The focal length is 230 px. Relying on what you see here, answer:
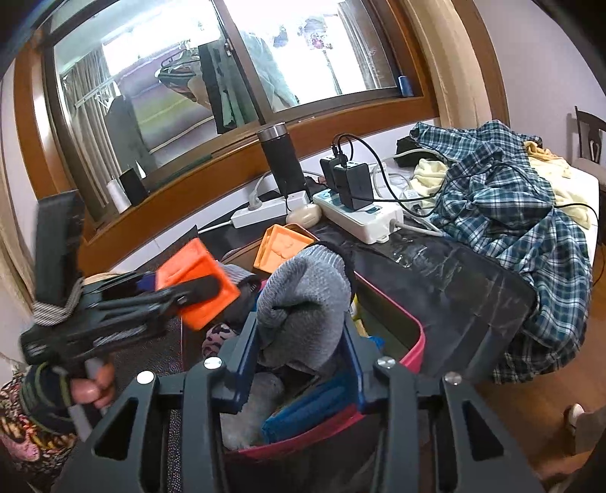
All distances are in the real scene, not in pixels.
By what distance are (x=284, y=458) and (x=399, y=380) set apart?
138 mm

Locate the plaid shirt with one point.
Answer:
[511, 212]

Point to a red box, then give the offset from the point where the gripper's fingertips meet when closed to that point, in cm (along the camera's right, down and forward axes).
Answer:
[411,353], offset (6.9, 2.2, -0.7)

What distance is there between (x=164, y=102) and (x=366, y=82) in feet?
4.568

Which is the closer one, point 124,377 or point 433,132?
point 124,377

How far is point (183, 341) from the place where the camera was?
0.659ft

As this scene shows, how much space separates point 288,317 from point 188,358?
0.511 feet

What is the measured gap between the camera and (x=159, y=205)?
0.579 m

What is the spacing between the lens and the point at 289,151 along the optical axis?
0.480 meters

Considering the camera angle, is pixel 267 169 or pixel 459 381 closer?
pixel 459 381

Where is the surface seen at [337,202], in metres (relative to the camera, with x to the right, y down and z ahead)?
(0.068, -0.096, 0.384)

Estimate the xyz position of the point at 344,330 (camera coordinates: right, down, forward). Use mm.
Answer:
(21, 32, 98)

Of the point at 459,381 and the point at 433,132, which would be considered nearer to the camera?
the point at 459,381

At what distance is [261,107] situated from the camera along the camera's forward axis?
26.07 inches

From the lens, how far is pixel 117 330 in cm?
10.0

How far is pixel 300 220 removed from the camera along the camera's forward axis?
0.411 m

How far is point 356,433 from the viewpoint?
13.4cm

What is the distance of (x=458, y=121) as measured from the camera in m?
0.750

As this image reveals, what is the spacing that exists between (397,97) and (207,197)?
3.095ft

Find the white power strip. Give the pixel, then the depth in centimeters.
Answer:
[360,216], 32.2 centimeters
